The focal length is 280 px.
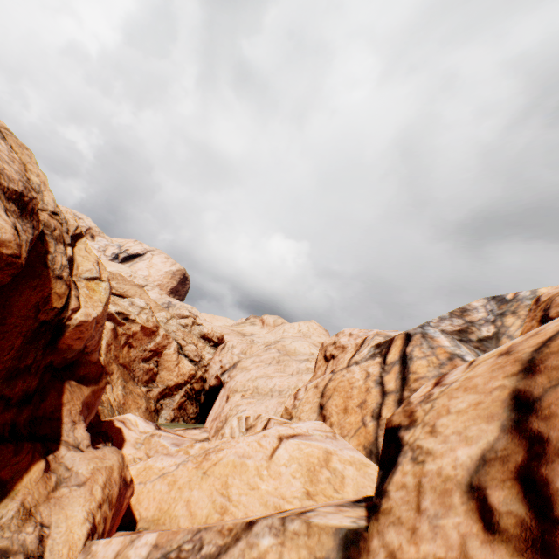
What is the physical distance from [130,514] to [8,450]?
5.93 meters

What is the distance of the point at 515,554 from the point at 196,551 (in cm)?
524

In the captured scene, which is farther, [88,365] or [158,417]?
[158,417]

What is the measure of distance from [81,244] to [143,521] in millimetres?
11516

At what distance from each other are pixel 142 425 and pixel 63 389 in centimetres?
1111

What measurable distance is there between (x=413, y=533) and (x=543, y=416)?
2.31 m

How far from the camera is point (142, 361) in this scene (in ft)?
83.9

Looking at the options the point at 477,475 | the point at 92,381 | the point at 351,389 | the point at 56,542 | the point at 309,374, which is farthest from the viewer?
the point at 309,374

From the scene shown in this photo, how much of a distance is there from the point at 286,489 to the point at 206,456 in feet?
14.3

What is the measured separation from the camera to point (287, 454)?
11336 mm

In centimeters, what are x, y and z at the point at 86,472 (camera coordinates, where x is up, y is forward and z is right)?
(-549, 793, -549)

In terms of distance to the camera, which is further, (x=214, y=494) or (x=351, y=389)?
(x=351, y=389)

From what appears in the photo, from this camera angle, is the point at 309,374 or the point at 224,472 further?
the point at 309,374

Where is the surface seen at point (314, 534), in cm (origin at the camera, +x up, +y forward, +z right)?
(-436, 478, 59)

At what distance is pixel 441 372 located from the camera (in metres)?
10.8

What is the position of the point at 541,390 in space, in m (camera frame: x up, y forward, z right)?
(-1.51, 3.80, 3.57)

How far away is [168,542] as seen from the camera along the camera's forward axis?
18.9ft

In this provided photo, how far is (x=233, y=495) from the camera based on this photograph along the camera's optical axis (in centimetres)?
1003

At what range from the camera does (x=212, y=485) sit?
10586 millimetres

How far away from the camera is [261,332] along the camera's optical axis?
51469 mm

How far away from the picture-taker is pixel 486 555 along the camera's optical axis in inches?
116

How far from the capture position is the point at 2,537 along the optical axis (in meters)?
5.57

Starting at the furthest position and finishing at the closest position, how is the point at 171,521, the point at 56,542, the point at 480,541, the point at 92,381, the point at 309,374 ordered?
the point at 309,374 → the point at 92,381 → the point at 171,521 → the point at 56,542 → the point at 480,541
